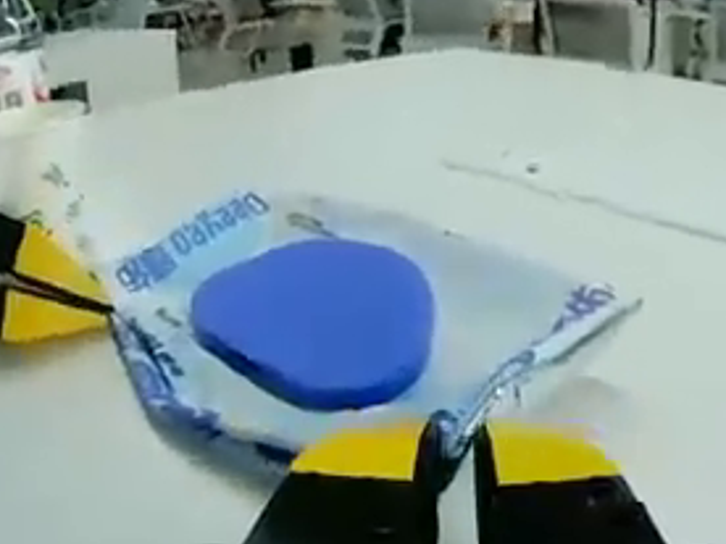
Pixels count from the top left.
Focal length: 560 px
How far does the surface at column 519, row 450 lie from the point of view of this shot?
100 millimetres
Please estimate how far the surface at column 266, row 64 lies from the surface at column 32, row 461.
4181 millimetres
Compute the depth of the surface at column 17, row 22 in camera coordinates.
253 millimetres
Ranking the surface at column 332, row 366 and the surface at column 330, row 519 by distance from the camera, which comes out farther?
The surface at column 332, row 366
